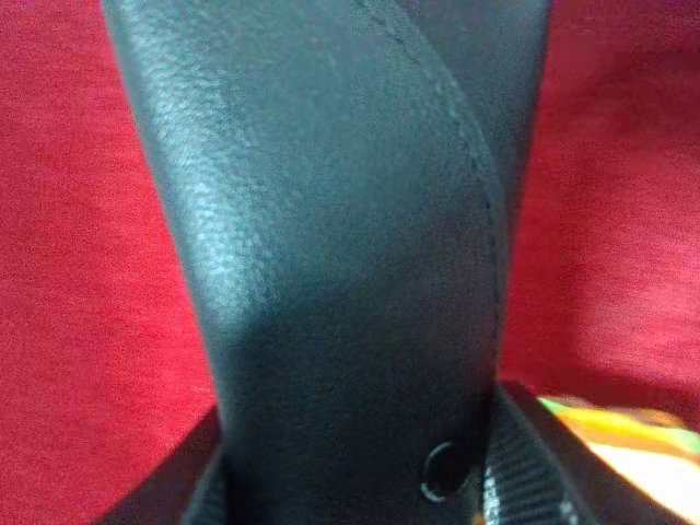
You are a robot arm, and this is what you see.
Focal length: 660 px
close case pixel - (329,275)
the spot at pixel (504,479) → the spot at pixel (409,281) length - 1.5 in.
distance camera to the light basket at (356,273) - Light basket not visible.
